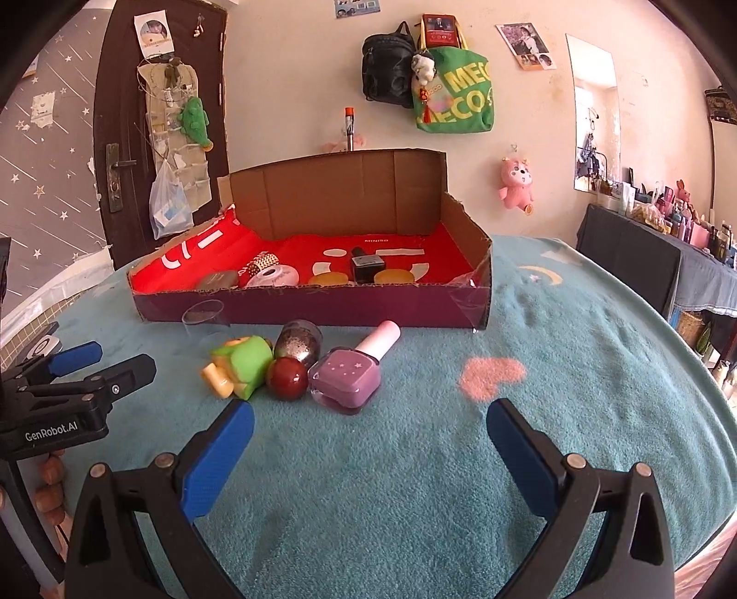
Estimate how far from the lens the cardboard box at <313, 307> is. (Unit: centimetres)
21.3 centimetres.
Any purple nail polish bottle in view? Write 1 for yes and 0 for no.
1
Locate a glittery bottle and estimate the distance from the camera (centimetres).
<301, 343>, 17.5 centimetres
